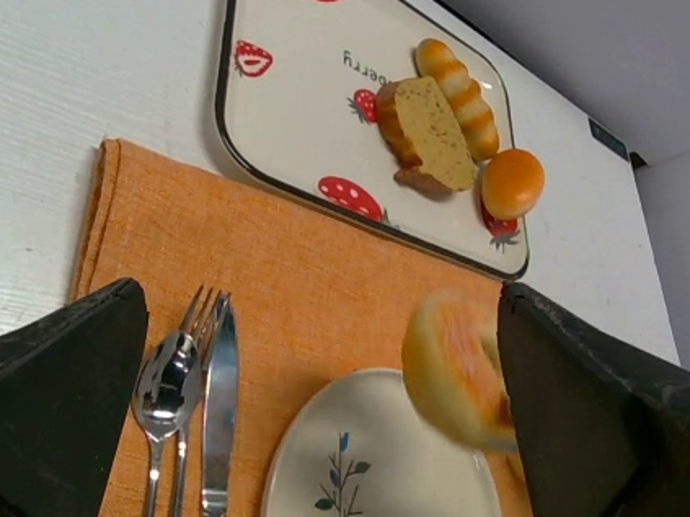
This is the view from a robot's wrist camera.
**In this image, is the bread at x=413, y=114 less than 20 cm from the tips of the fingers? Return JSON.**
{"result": false}

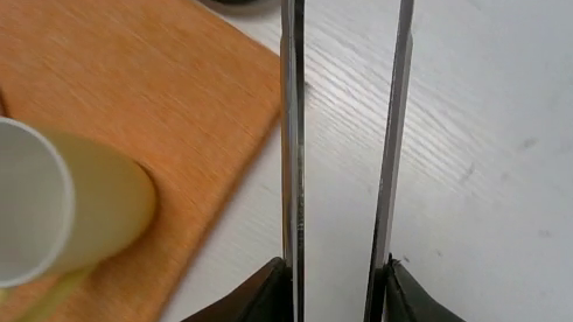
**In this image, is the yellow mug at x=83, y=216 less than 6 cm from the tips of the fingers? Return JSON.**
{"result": false}

